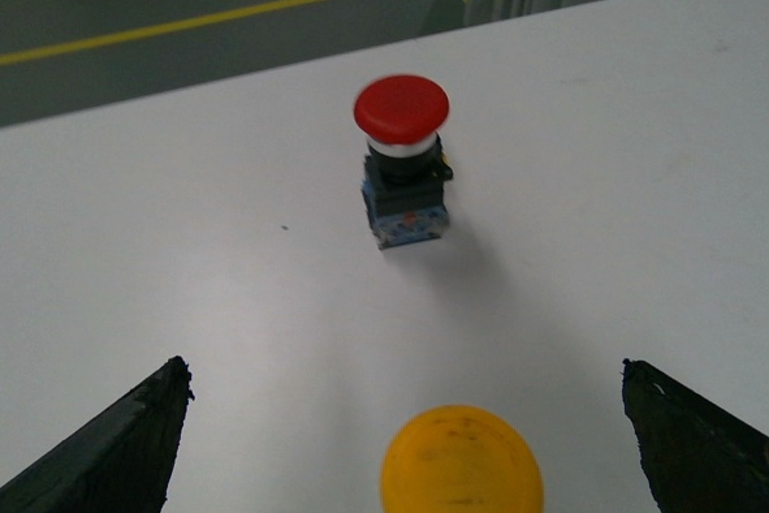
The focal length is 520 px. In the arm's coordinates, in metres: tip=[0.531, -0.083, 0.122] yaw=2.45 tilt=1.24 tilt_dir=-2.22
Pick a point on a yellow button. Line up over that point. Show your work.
Yellow button: at (462, 479)
Where the gripper would land: (405, 437)
Gap right in the picture ≈ 0.013 m
Gap up in the picture ≈ -0.010 m
Picture right, in the arm's axes = (cos(yaw), sin(yaw)) = (cos(2.45), sin(2.45)) = (-0.770, 0.638)
Picture up, in the arm's axes = (-sin(yaw), cos(yaw)) = (-0.638, -0.770)
Move = gap right * picture right + gap up * picture up = 0.013 * (-0.770, 0.638) + (-0.010) * (-0.638, -0.770) = (-0.004, 0.016) m
New position = tip + move = (0.531, -0.083) + (-0.004, 0.016) = (0.527, -0.067) m
Distance to move = sqrt((-0.004)^2 + 0.016^2) = 0.016 m
Lined up before moving (within 0.02 m)? 0.016 < 0.02, so yes
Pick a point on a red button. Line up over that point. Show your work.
Red button: at (401, 108)
Where the gripper would land: (405, 437)
Gap right in the picture ≈ 0.007 m
Gap up in the picture ≈ 0.124 m
Picture right, in the arm's axes = (cos(yaw), sin(yaw)) = (cos(2.45), sin(2.45)) = (-0.770, 0.638)
Picture up, in the arm's axes = (-sin(yaw), cos(yaw)) = (-0.638, -0.770)
Move = gap right * picture right + gap up * picture up = 0.007 * (-0.770, 0.638) + 0.124 * (-0.638, -0.770) = (-0.085, -0.091) m
New position = tip + move = (0.531, -0.083) + (-0.085, -0.091) = (0.446, -0.174) m
Distance to move = sqrt((-0.085)^2 + (-0.091)^2) = 0.125 m
Lined up before moving (within 0.02 m)? 0.125 >= 0.02, so no
